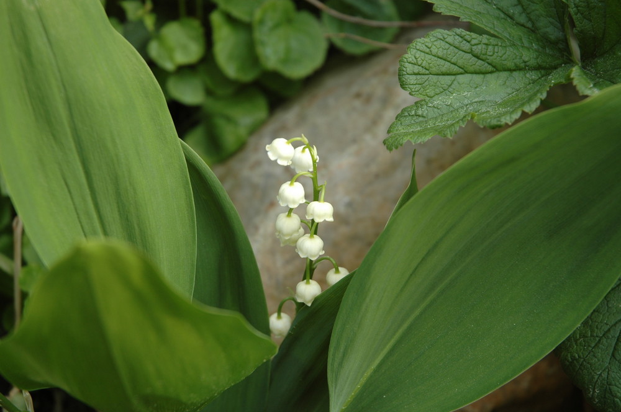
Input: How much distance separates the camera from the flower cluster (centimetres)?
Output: 24.1 cm
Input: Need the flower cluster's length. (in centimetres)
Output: 5.9 cm
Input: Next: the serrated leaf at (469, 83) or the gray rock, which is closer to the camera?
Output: the serrated leaf
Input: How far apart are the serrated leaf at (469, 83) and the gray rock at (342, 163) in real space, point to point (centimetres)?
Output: 10.9 cm
